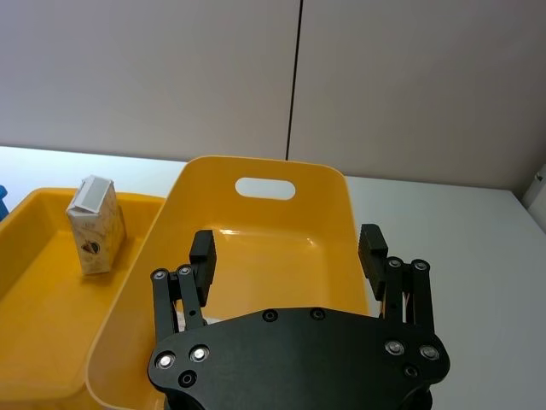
The length of the beige carton is what? Give it in centimetres. -> 11.3 cm
For this image, determine the depth of the yellow bin at pixel (x=287, y=251). Give it in centimetres. -> 45.7 cm
